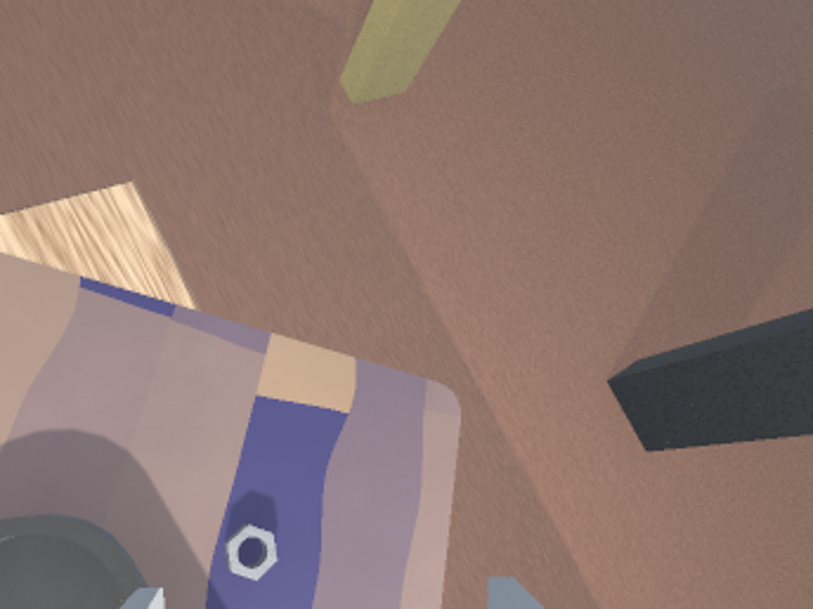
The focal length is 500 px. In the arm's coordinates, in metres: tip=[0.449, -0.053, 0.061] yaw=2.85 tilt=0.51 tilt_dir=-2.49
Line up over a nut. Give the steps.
Nut: pixel (261, 562)
Where the gripper would land: (243, 552)
Error right in the image ≈ 0.006 m
Error up in the image ≈ -0.005 m
Image right, in the arm's axes = (cos(yaw), sin(yaw)) = (cos(2.85), sin(2.85)) = (-0.958, 0.287)
Image up, in the arm's axes = (-sin(yaw), cos(yaw)) = (-0.287, -0.958)
Move = error right × image right + error up × image up = 0.006 × (-0.958, 0.287) + (-0.005) × (-0.287, -0.958) = (-0.004, 0.007) m
Goal = tip + move = (0.449, -0.053) + (-0.004, 0.007) = (0.445, -0.046) m
Distance to move = √((-0.004)² + 0.007²) = 0.008 m
Already lined up (within 0.02 m)? 0.008 < 0.02, so yes
